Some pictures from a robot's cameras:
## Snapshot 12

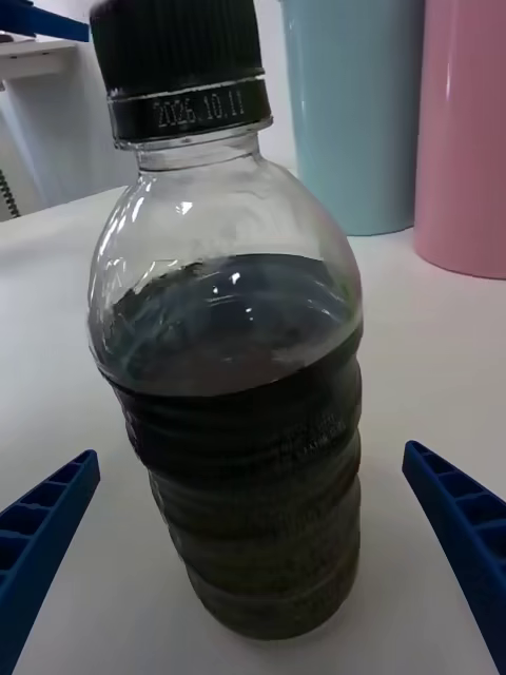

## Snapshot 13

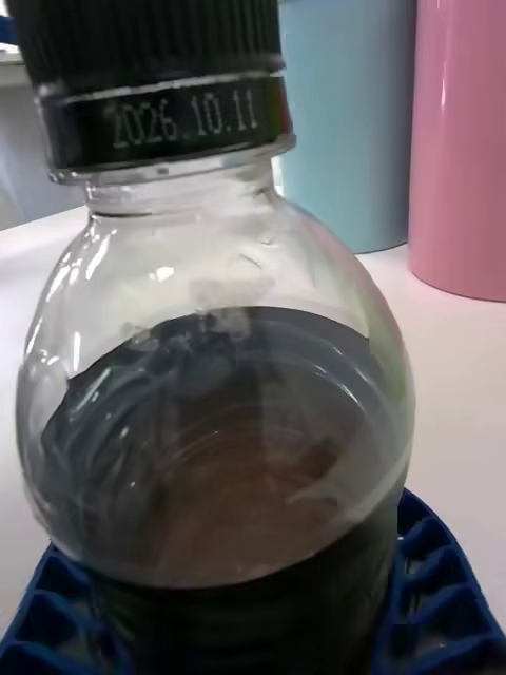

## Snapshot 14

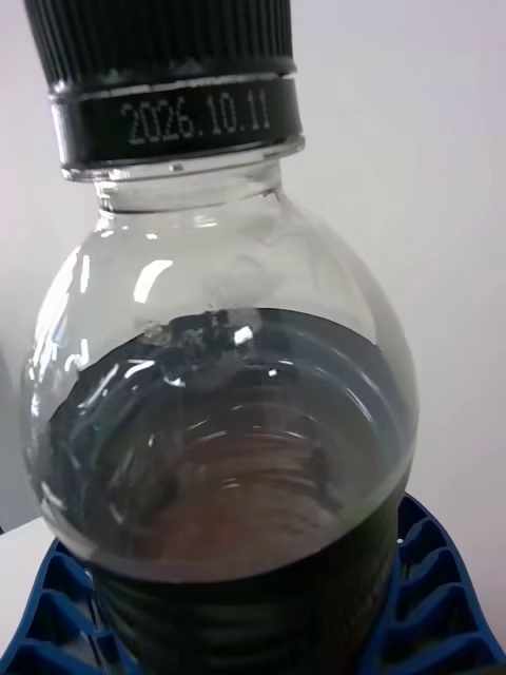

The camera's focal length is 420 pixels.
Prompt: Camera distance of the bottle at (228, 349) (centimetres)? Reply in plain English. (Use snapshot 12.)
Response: Somewhere near 7.8 cm.

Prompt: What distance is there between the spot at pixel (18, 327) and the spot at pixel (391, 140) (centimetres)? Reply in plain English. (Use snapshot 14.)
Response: Estimated: 85.1 cm.

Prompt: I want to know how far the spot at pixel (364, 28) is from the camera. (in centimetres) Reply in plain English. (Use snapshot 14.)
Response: Depth: 34.6 cm.

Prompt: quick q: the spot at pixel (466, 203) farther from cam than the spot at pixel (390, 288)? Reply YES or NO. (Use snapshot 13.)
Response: NO

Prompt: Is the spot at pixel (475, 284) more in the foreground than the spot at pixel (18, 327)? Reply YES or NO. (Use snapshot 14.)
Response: YES

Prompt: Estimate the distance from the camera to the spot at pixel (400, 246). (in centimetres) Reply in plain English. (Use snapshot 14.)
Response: Looks like 37.5 cm.

